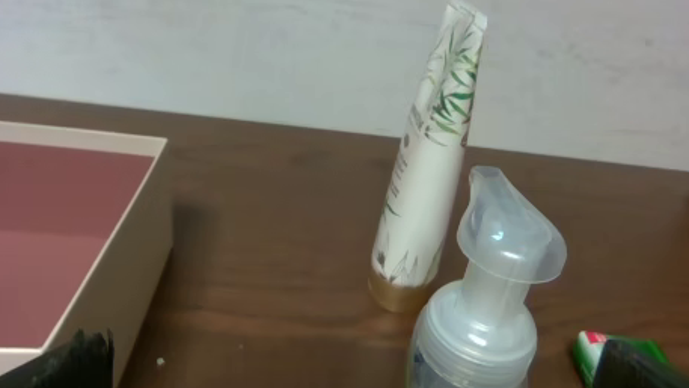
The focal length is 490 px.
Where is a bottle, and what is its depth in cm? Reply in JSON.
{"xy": [474, 334], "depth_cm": 16.6}
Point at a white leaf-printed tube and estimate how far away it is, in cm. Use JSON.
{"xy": [407, 249], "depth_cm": 32.6}
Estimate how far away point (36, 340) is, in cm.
28.9
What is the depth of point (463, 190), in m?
0.533
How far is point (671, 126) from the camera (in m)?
0.635
